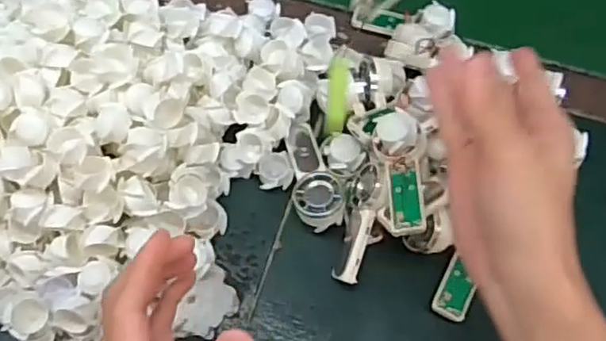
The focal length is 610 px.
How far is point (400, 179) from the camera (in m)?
0.431
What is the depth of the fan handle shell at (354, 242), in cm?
46.9
